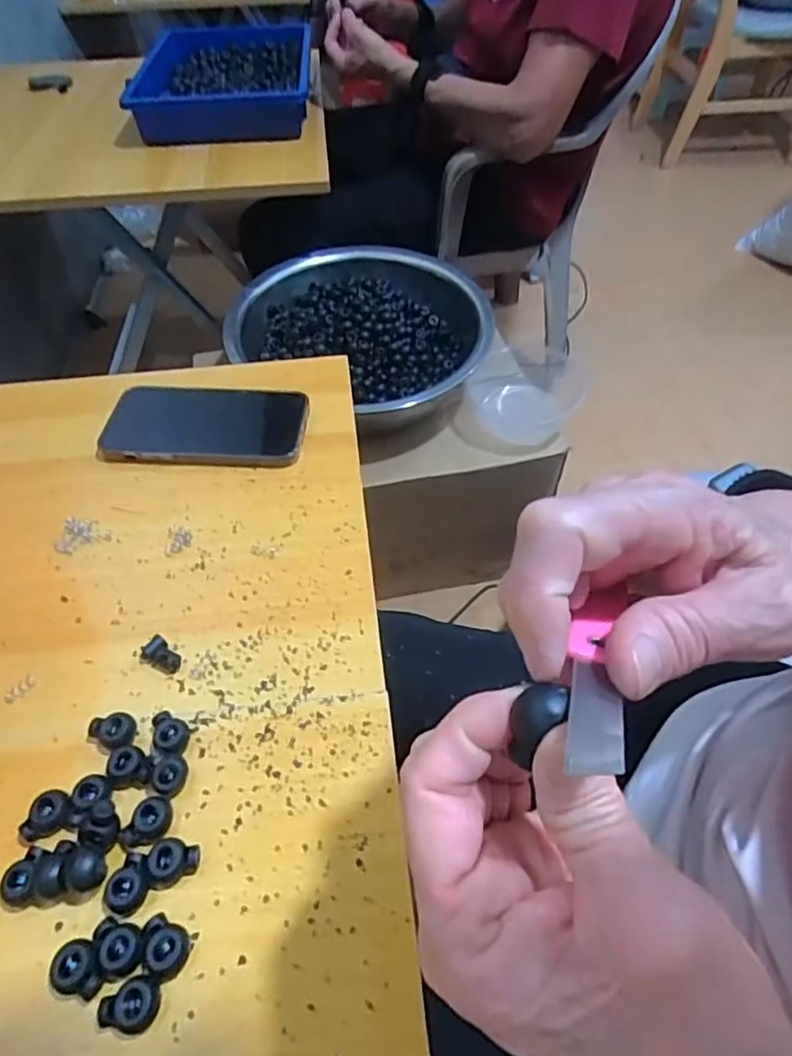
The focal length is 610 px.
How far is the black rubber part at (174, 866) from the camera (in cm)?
27.5
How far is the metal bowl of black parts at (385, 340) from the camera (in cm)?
82.6
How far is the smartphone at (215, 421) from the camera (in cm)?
46.5
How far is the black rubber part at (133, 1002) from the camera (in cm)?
24.3
